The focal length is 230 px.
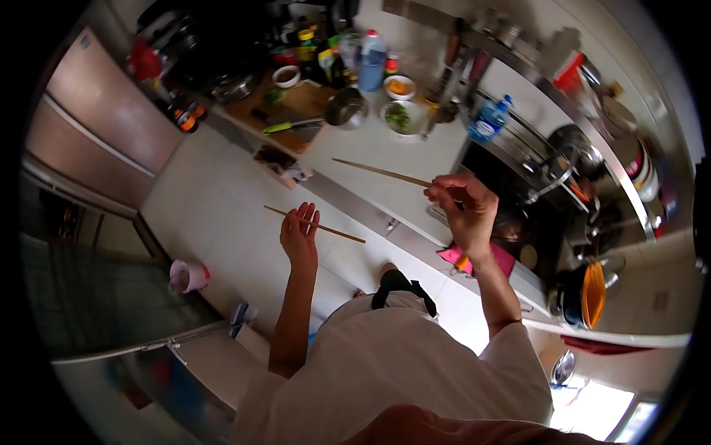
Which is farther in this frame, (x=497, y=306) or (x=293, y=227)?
(x=293, y=227)

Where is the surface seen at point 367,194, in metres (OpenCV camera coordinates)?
(0.011, -0.075, 0.781)

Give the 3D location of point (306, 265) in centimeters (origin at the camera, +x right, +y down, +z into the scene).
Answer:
(-11.4, 9.7, 43.1)

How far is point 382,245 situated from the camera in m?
1.479

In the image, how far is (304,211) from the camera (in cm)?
49.1

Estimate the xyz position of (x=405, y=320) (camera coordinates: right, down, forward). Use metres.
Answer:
(0.076, 0.195, 0.387)

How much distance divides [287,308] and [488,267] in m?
0.366

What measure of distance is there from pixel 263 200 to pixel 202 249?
0.746m

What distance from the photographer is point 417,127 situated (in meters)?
0.806

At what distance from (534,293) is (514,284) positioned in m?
0.125

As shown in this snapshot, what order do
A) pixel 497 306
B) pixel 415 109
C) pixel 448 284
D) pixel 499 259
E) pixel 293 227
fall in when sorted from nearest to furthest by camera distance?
pixel 497 306, pixel 293 227, pixel 499 259, pixel 415 109, pixel 448 284

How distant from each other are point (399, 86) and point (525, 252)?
0.962m

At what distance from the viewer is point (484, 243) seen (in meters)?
0.279

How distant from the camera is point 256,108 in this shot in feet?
2.622

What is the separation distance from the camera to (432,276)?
1.476 m

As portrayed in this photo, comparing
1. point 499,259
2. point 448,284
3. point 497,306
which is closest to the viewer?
point 497,306

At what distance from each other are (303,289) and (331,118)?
63.1 centimetres

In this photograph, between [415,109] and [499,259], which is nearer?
[499,259]

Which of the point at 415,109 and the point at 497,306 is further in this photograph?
the point at 415,109

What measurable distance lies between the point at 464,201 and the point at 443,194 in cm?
4.4

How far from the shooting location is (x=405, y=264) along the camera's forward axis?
1.477m

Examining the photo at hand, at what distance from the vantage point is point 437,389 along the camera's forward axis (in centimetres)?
19.4

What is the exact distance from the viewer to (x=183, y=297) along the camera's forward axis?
1221 mm
